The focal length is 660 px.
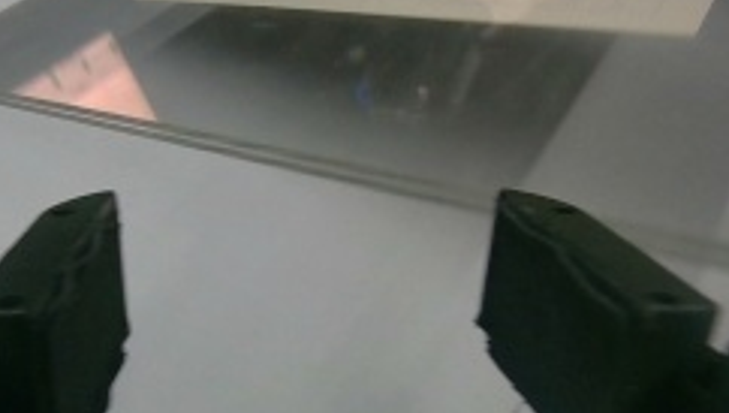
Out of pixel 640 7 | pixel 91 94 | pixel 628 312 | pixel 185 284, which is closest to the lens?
pixel 628 312

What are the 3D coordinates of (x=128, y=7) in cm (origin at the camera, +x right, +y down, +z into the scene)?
(-10.1, -8.5, 27.6)

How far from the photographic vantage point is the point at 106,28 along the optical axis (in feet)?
0.864

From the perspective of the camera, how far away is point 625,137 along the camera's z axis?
24.7cm

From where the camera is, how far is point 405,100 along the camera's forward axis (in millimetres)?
249

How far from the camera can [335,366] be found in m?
0.165

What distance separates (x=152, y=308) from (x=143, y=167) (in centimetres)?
5.8

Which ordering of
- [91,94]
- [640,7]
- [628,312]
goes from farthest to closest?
1. [640,7]
2. [91,94]
3. [628,312]

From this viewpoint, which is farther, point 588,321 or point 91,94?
point 91,94

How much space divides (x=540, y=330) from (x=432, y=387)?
0.253ft

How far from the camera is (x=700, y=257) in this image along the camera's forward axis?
0.209 metres

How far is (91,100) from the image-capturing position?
0.229 meters

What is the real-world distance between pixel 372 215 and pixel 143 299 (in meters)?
0.074

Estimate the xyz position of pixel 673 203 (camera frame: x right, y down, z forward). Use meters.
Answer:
(0.096, 0.000, 0.225)

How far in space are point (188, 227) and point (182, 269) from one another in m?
0.017

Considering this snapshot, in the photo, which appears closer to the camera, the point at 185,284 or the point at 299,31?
the point at 185,284

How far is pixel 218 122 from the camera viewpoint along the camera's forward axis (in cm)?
22.9

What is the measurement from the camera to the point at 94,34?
0.850 feet

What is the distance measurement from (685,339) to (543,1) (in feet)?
0.846

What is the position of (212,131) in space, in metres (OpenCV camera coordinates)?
(-0.053, -0.026, 0.225)

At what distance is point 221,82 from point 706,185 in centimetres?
16.9

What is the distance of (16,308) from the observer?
6.7cm

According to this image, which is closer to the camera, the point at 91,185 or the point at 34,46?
the point at 91,185
